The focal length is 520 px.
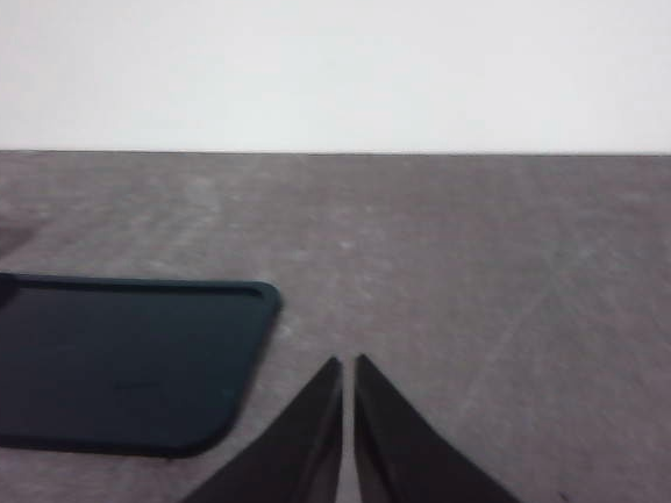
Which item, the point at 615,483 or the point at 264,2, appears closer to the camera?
the point at 615,483

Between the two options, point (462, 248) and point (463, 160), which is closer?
point (462, 248)

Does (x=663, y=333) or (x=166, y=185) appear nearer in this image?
(x=663, y=333)

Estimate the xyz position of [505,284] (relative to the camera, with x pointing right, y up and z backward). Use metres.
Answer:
(0.135, -0.026, -0.416)

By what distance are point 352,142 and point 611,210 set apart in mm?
330

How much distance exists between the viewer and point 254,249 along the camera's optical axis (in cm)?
48.2

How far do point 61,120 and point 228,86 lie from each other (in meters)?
0.25

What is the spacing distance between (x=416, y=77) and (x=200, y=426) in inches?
20.46

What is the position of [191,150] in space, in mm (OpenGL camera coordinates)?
(-203, 142, -742)

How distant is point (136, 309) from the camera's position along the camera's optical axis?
39.5cm

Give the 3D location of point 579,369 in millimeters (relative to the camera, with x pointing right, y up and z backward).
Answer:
(152, -74, -326)

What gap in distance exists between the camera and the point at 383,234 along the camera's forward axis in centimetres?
50.1

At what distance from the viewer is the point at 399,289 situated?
0.41m

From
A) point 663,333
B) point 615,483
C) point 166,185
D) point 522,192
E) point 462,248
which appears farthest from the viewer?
point 166,185

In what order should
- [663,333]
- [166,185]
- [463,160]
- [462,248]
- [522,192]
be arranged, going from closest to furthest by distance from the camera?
[663,333], [462,248], [522,192], [166,185], [463,160]

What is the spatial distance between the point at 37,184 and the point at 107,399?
443 mm

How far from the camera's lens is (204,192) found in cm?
61.1

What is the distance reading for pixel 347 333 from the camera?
36.5cm

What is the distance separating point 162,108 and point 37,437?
1.737 feet

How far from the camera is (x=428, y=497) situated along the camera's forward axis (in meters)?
0.07

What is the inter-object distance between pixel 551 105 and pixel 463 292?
0.37 m

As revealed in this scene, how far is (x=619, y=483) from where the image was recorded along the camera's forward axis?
253 millimetres

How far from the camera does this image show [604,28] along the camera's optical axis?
61.2 centimetres
